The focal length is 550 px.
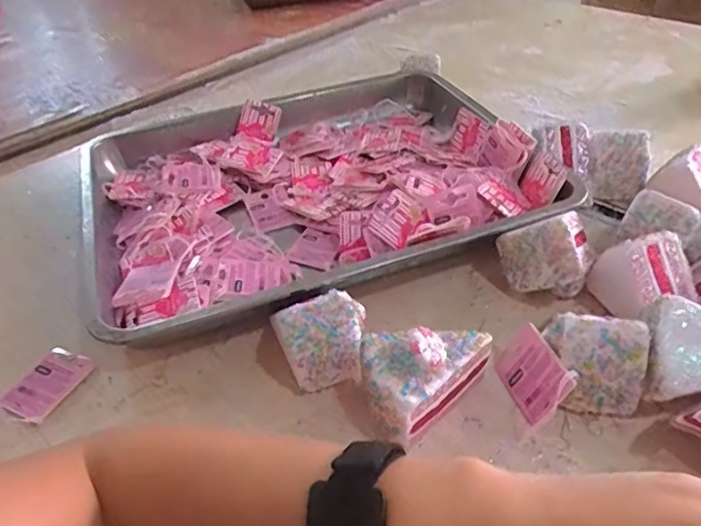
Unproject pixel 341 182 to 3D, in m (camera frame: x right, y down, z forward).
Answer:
(-0.010, -0.086, 0.582)

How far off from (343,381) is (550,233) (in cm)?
19.4

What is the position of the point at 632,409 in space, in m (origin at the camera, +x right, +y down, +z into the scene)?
(0.186, 0.096, 0.359)

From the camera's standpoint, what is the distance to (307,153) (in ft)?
2.07

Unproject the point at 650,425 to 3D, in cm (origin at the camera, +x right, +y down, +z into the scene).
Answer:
(19.9, 10.8, 36.3)

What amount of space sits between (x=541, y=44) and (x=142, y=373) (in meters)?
0.81

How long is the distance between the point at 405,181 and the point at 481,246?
0.10 metres

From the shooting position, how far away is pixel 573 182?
492 mm

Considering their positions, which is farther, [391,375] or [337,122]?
[337,122]

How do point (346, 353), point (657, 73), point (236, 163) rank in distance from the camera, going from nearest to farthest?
point (346, 353) → point (236, 163) → point (657, 73)

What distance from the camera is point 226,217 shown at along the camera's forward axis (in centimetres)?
58.2

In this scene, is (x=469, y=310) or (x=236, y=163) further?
(x=236, y=163)

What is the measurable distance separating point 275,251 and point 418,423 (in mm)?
234

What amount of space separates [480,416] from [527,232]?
0.15 m

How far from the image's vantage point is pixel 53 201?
0.67 metres

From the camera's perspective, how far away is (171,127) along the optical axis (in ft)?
2.39

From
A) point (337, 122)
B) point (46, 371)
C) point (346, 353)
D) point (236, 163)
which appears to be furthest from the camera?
point (337, 122)

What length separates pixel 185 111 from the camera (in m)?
0.81

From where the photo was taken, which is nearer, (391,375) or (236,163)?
(391,375)

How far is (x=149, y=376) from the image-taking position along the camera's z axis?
1.381ft

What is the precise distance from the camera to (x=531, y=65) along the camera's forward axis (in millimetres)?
834

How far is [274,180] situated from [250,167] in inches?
1.43

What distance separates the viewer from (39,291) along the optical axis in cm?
50.8
